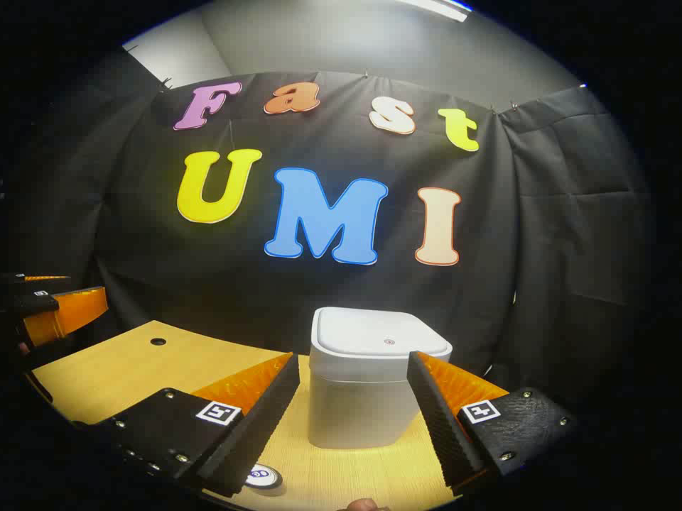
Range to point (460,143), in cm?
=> About 69.3 cm.
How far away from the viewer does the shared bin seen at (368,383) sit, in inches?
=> About 9.5 in.
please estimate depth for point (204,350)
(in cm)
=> About 53.9 cm.
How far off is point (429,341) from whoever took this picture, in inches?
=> About 11.5 in.
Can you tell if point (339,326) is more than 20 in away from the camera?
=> Nope.
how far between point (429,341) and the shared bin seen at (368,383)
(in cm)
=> About 11.7 cm.
